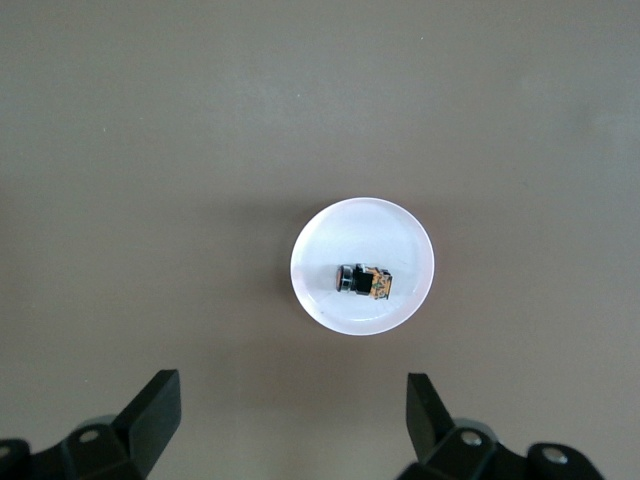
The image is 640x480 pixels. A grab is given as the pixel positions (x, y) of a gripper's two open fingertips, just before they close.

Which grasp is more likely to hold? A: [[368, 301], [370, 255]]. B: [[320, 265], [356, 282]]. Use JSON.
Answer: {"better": "A", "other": "finger_hits_object"}

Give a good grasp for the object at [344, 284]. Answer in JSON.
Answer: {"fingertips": [[357, 296], [367, 256]]}

